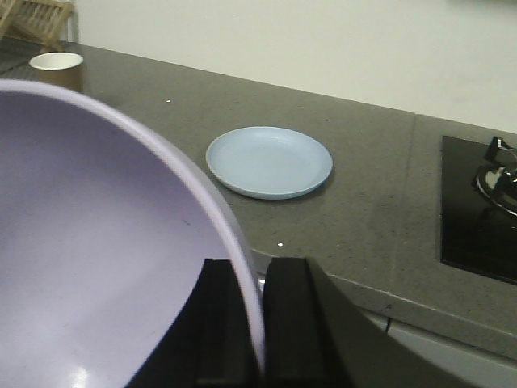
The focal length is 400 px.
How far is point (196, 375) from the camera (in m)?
0.07
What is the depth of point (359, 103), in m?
1.01
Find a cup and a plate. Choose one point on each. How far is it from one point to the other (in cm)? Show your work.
Cup: at (60, 69), depth ≈ 73.5 cm
Plate: at (261, 162), depth ≈ 74.2 cm
Gap in the image plane ≈ 40.4 cm
Depth gap = 74.2 − 73.5 = 0.7 cm
Total distance = √(gap in the image plane² + depth gap²) = √(40.4² + 0.7²) = 40.4 cm
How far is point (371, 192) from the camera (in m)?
0.69
